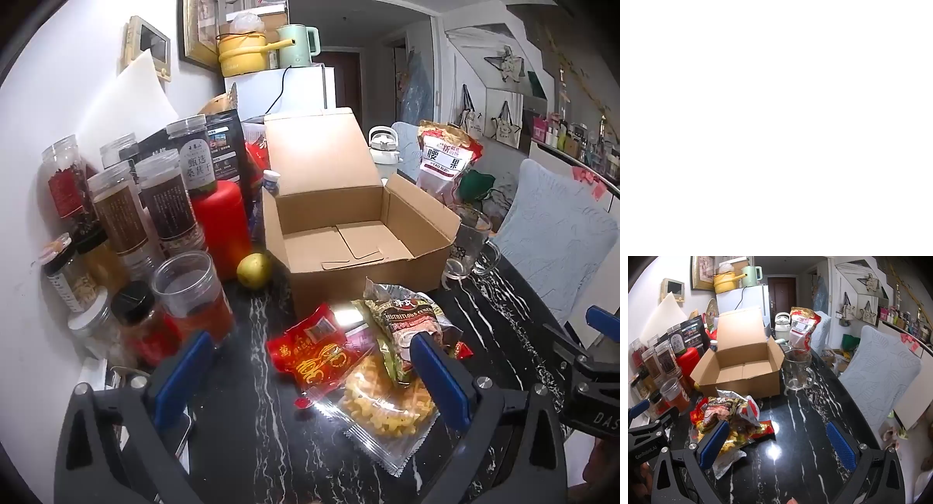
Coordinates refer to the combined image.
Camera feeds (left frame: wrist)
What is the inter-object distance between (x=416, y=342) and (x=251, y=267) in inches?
11.20

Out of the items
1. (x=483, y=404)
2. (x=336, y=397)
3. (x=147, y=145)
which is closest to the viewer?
(x=483, y=404)

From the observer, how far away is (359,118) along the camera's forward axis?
11.053ft

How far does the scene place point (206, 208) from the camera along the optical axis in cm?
30.8

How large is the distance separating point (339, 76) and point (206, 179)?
12.955 ft

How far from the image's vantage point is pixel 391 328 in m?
0.178

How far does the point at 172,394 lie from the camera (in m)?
0.065

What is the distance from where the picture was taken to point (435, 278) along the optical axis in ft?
1.079

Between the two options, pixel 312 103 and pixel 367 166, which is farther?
pixel 312 103

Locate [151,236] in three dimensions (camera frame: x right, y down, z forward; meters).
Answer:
(-0.199, -0.032, 0.251)

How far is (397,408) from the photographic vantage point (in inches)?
6.05

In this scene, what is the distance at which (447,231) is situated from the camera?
12.20 inches

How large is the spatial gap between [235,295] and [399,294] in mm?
252

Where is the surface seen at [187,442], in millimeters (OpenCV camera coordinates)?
(-134, 198, 181)

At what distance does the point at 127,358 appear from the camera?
23.8cm

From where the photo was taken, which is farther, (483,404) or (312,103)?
(312,103)

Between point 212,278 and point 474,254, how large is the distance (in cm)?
38.4
